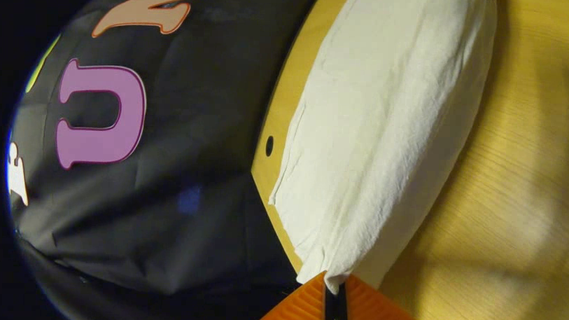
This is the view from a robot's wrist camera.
Prompt: Let me know the depth of the point at (498, 241).
Response: about 8.7 cm

Prompt: I'd like the distance from the camera to the point at (291, 109).
Response: about 48.1 cm

Prompt: I want to know how far the point at (191, 174) is from the camera.
Response: about 61.2 cm

